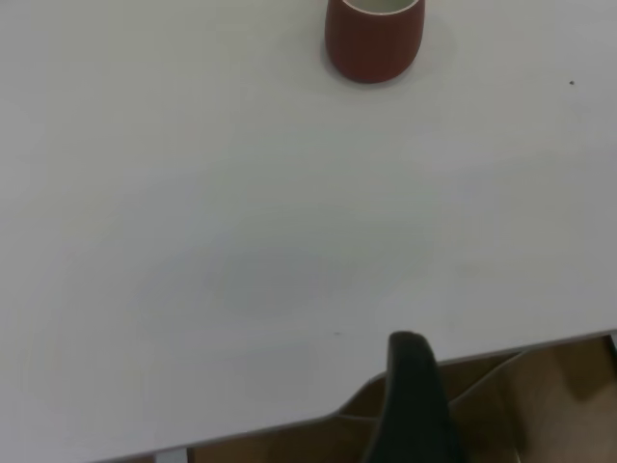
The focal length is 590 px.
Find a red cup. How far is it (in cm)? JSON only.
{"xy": [373, 36], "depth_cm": 51.8}
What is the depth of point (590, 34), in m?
0.60
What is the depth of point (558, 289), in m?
0.50
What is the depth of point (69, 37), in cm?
60.2
